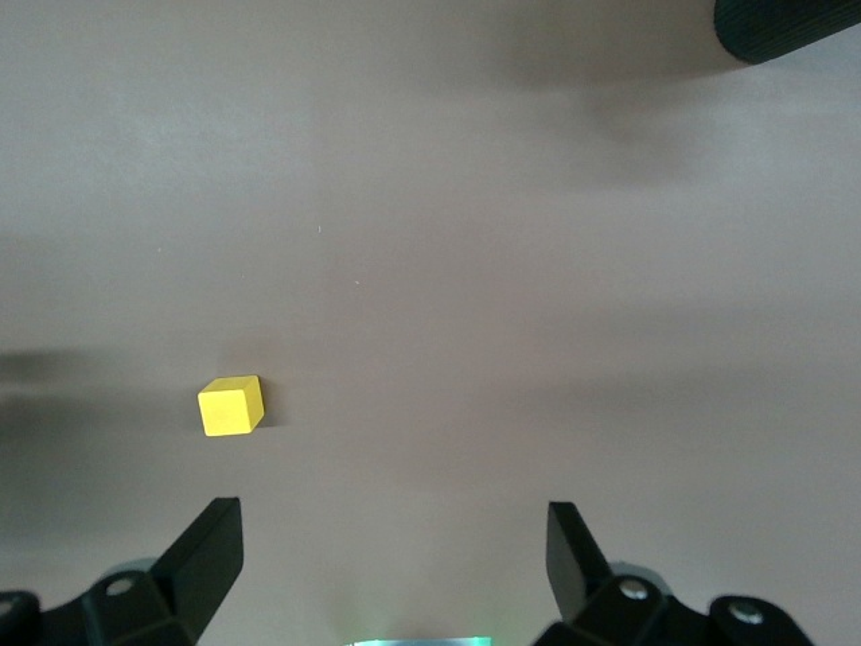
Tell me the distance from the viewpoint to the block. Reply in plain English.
The distance between the camera and the block comes out to 21.2 in.

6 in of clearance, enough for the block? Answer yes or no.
yes

